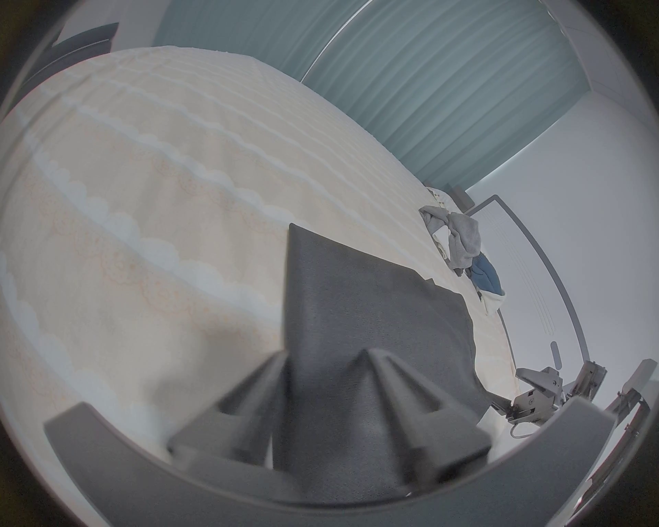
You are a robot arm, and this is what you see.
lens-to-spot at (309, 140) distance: 263 millimeters
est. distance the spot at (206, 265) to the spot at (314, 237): 81 millimeters
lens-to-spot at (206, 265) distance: 88 millimeters
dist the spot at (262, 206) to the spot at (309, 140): 210 millimeters
